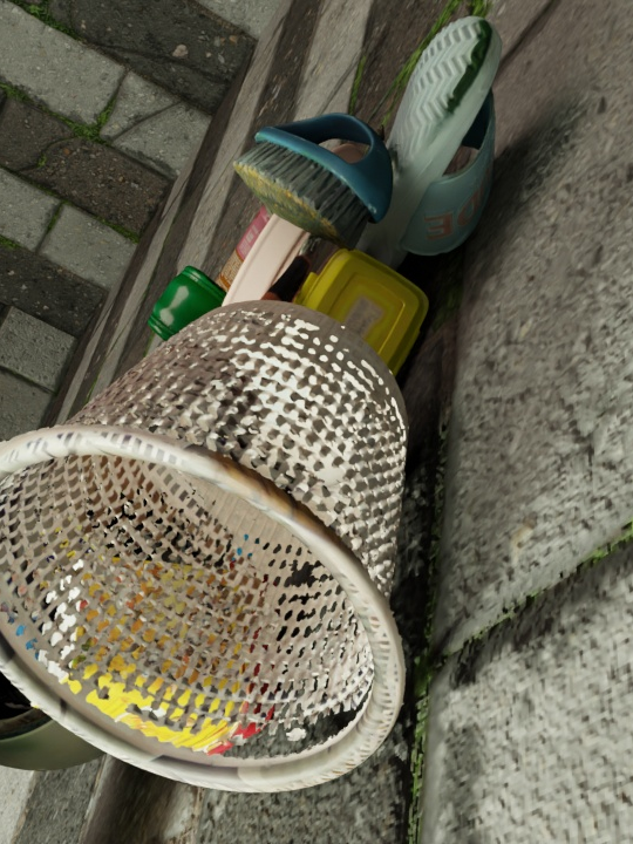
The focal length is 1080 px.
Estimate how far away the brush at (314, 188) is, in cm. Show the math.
Edge pixels: (234, 169), (392, 169)
Physical size across the line of sight: about 9.6 cm
Size in pixels = 392 - 234 = 158 px
Depth = focal length * physical size / size in pixels = 1080 * 9.6 / 158 = 65.6 cm
